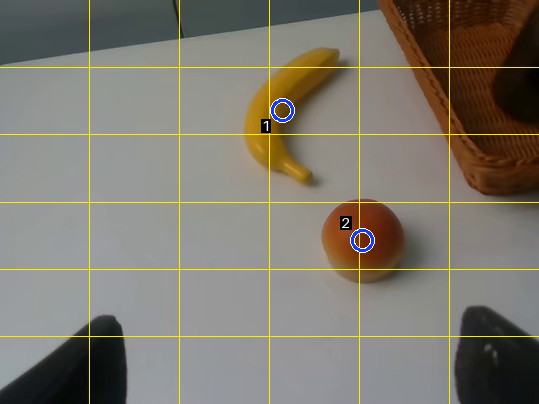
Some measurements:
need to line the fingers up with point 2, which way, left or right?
right
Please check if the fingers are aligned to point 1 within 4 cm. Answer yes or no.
Yes
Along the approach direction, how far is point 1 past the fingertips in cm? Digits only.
39.6
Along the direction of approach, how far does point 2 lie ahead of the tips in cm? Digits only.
21.1
